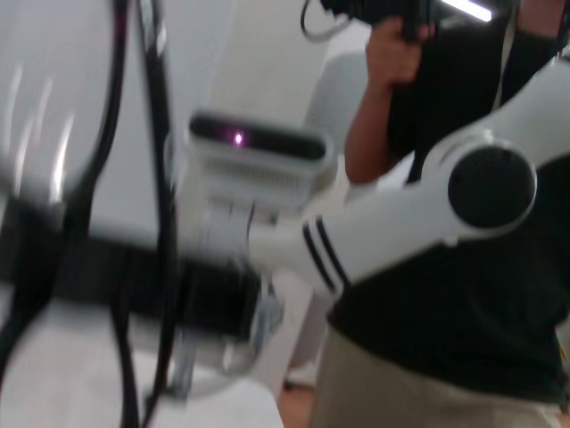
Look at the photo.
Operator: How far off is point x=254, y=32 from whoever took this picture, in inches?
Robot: about 55.4 inches
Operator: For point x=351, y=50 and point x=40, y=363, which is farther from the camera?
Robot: point x=351, y=50
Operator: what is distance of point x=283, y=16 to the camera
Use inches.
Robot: about 56.1 inches
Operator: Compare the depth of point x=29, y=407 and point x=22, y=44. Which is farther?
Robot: point x=22, y=44
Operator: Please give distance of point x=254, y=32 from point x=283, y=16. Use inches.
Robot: about 3.5 inches
